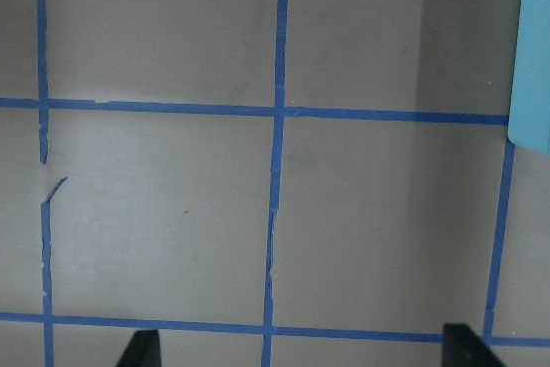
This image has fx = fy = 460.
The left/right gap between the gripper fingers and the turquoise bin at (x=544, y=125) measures 0.229 m right.
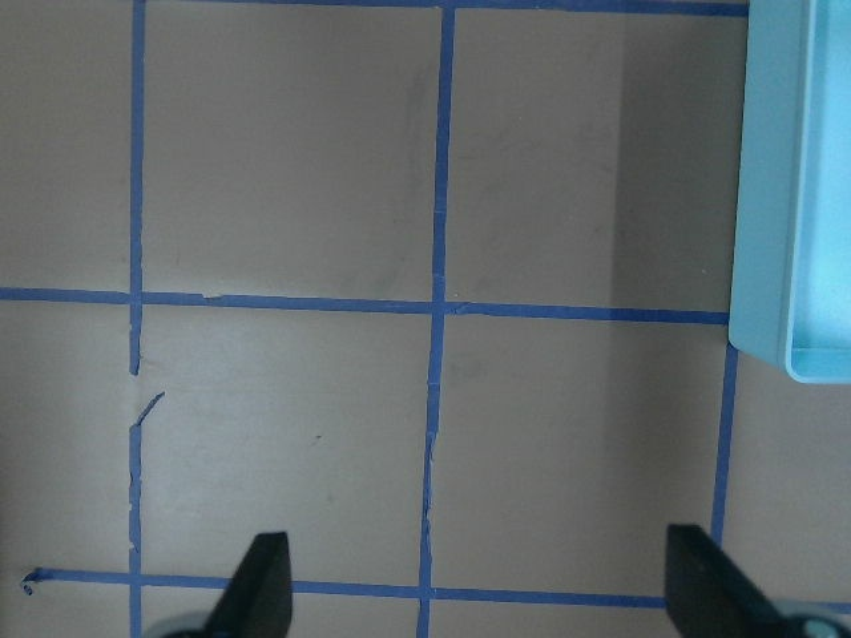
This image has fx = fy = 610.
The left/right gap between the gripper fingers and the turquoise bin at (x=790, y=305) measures 0.221 m right.
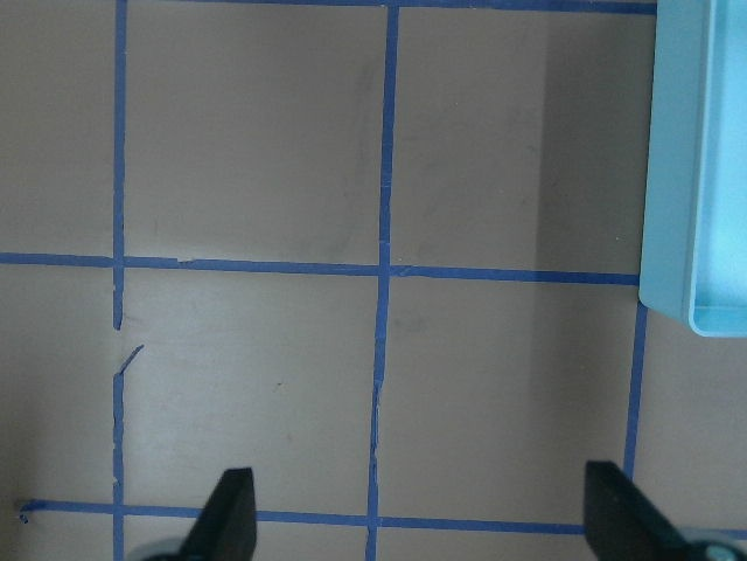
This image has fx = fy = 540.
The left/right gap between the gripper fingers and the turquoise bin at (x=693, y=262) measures 0.220 m right.
